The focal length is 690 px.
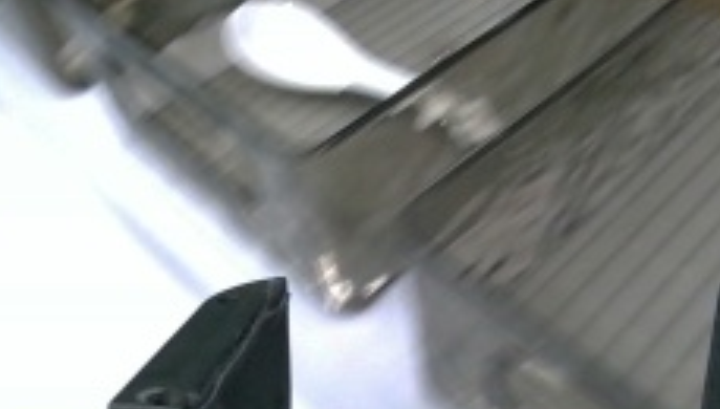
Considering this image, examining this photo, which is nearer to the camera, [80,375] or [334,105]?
[80,375]

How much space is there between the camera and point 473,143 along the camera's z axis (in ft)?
0.752

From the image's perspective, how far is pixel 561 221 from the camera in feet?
0.809

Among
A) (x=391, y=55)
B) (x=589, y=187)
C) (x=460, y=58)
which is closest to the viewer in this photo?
(x=460, y=58)

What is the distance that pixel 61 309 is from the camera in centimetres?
25.6

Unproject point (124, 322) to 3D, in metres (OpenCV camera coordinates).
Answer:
(-0.082, 0.042, 0.248)

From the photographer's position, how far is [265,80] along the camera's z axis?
32.8 centimetres

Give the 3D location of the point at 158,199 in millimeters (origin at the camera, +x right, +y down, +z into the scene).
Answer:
(-80, -1, 286)

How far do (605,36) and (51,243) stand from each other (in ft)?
0.737

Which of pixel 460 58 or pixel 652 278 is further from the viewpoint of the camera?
pixel 652 278

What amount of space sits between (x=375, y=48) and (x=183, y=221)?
12.5 cm

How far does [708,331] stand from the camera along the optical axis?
21.1 cm

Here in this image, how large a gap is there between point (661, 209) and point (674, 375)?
0.070 metres

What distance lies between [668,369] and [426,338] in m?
0.082

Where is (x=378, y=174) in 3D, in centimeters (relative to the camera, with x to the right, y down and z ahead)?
(0.6, -0.8, 20.0)

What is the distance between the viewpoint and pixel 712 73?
29.1 cm

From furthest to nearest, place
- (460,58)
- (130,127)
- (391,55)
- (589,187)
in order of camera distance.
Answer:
1. (391,55)
2. (130,127)
3. (589,187)
4. (460,58)

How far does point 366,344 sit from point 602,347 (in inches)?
3.06

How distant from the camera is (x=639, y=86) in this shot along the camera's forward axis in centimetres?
24.6

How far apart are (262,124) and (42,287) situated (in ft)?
0.361

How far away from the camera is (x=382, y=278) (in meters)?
0.235

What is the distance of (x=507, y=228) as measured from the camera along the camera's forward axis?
0.229 m
